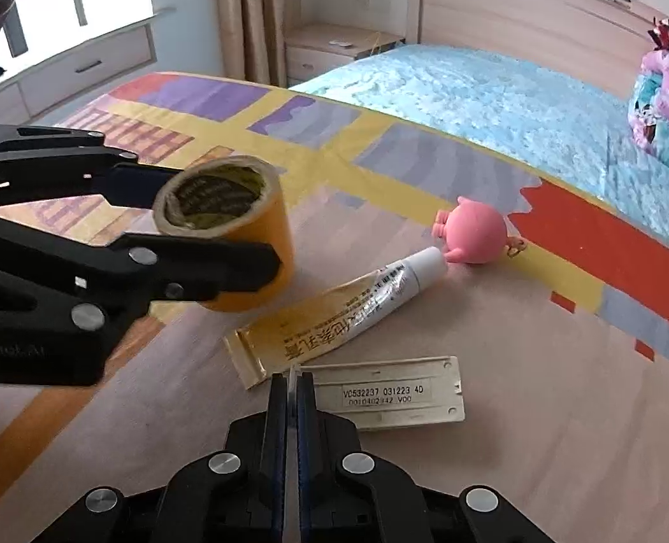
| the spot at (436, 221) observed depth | 18 cm |
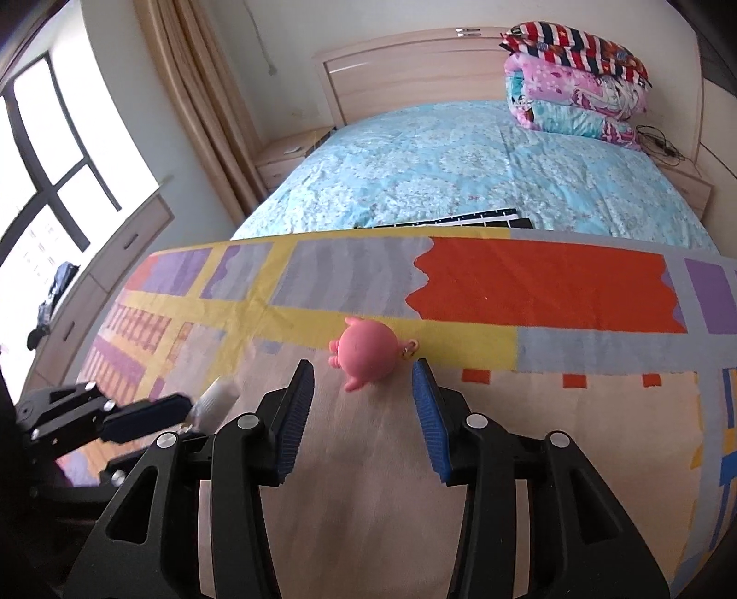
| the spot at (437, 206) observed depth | 62 cm |
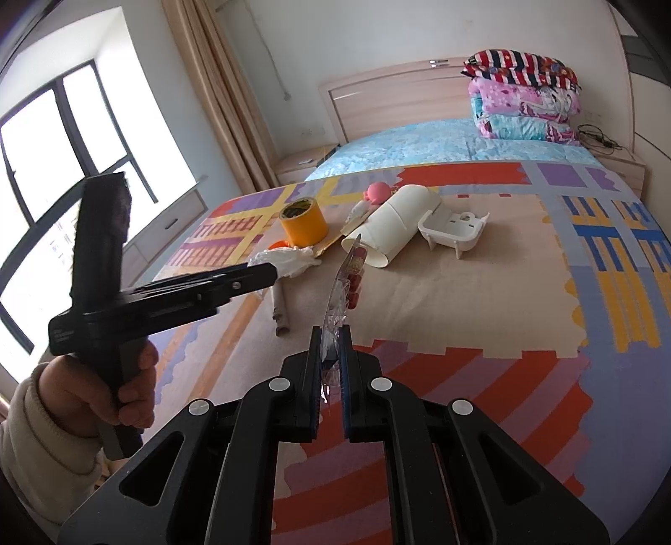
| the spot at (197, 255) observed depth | 40 cm |
